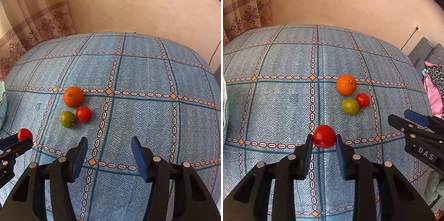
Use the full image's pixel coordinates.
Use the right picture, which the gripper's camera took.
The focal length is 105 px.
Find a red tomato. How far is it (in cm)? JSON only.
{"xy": [324, 138], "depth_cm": 11.1}
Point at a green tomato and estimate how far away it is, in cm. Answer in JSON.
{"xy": [350, 106], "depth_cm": 17.1}
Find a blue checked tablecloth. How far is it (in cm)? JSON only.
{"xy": [290, 105], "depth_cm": 17.7}
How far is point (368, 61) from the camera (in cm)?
24.9
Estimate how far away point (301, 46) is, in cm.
23.1
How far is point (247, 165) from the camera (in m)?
0.124
